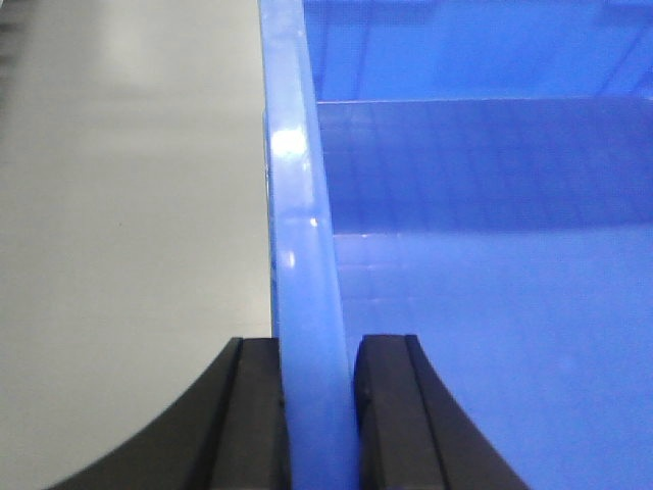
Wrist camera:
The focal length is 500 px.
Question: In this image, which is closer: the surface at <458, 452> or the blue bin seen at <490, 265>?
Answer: The surface at <458, 452>.

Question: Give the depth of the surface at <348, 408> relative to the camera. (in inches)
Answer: About 3.9 inches.

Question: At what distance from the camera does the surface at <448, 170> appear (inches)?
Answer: About 13.3 inches.

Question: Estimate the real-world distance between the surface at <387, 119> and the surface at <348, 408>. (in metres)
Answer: About 0.287 metres.

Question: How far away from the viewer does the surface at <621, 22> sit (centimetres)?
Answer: About 32.4 centimetres.

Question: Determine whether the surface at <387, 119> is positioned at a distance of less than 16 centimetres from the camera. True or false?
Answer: False.

